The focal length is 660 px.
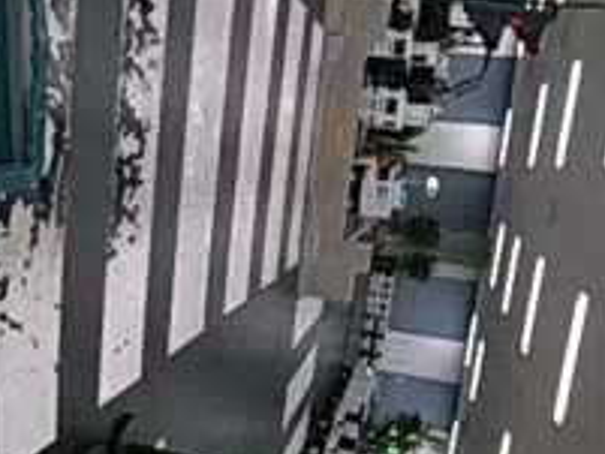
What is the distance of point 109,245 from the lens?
2.501 meters

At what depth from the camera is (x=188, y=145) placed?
10.504ft

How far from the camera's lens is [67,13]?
6.660 ft

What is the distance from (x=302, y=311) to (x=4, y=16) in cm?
696.0

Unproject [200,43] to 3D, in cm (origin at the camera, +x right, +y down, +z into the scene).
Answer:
(-50.3, -88.4, 318.5)

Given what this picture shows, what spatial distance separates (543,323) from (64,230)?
6.718 m

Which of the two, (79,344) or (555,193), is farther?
(555,193)

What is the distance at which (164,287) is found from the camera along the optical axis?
312.7 cm

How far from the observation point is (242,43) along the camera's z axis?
3.864 metres

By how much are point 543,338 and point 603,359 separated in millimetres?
2358

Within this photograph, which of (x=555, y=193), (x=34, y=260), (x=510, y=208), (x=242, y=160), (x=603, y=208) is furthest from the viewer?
(x=510, y=208)

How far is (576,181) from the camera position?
7269mm

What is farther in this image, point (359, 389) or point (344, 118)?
point (359, 389)

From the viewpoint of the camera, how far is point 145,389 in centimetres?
305.4

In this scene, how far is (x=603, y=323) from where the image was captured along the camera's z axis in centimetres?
545.0

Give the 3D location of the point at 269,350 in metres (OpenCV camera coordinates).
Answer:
(-0.305, 1.101, 5.744)

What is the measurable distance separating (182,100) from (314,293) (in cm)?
399.2

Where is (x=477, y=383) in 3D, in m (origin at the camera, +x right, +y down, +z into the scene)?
(3.099, 2.833, 11.922)

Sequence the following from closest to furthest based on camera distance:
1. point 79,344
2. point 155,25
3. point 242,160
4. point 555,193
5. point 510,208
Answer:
point 79,344 < point 155,25 < point 242,160 < point 555,193 < point 510,208

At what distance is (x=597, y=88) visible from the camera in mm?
6966

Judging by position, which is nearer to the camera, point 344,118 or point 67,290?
point 67,290

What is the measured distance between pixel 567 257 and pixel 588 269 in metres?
0.904

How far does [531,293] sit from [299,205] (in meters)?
4.049
